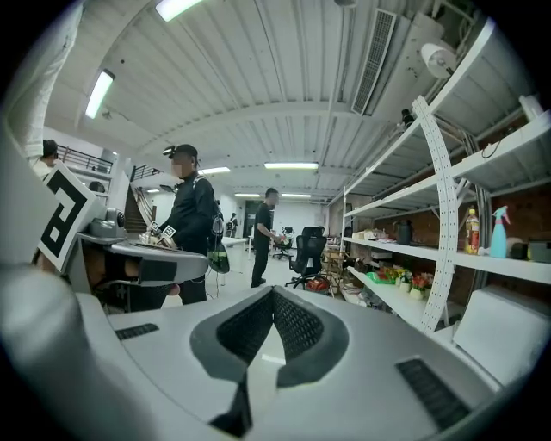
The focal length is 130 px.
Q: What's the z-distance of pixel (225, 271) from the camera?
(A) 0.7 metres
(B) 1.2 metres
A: B
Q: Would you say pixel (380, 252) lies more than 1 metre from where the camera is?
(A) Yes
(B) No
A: A
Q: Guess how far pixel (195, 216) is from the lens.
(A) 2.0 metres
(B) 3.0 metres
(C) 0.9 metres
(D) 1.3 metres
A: C
